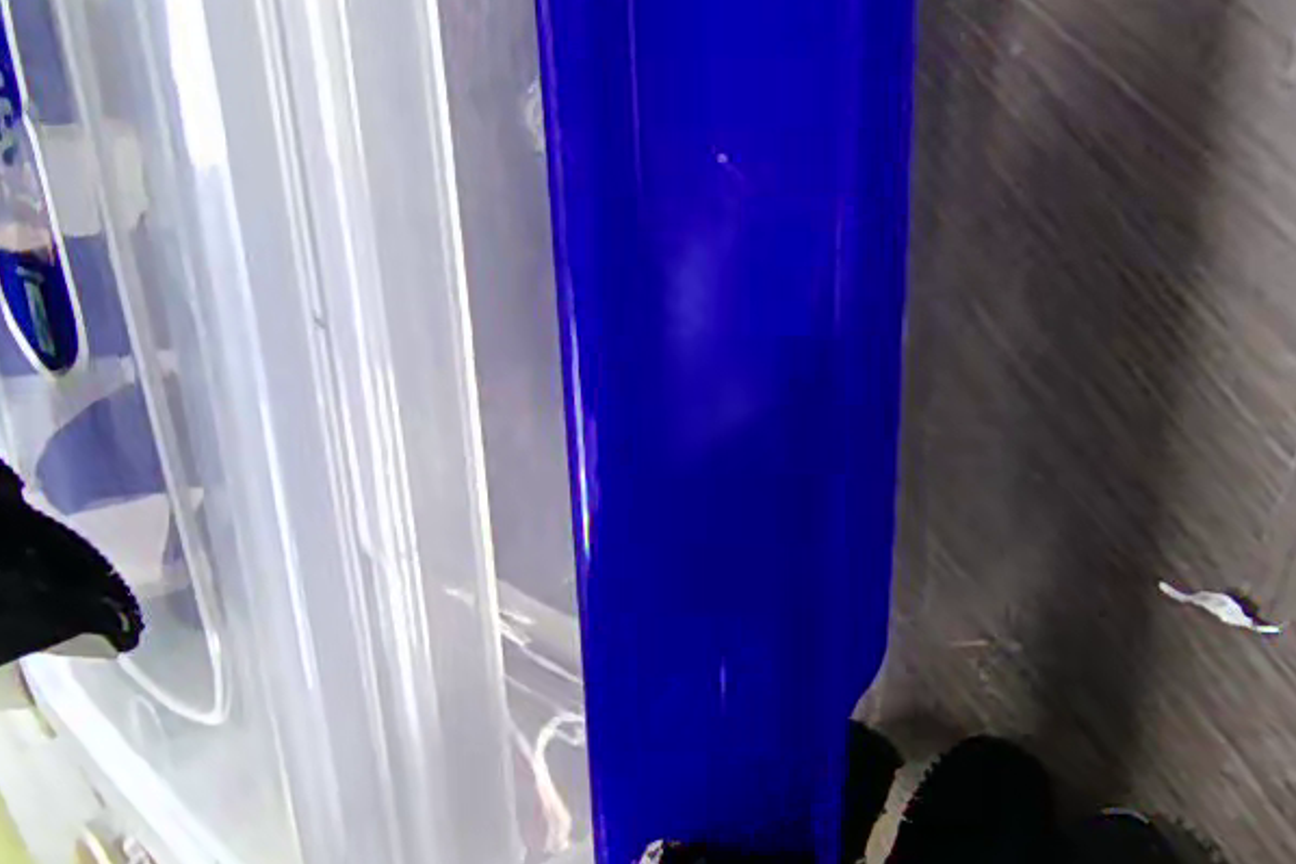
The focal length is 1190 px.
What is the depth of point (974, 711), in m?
0.144
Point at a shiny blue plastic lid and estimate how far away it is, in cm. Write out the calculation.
Position in the image: (711, 302)
Opposite edges: (562, 332), (902, 332)
Size in pixels = 902 - 562 = 340 px
True size ≈ 2.8 cm
Depth = focal length × true size / size in pixels = 1190 × 2.8 / 340 = 9.8 cm
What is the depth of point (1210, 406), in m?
0.111
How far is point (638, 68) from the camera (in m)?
0.086
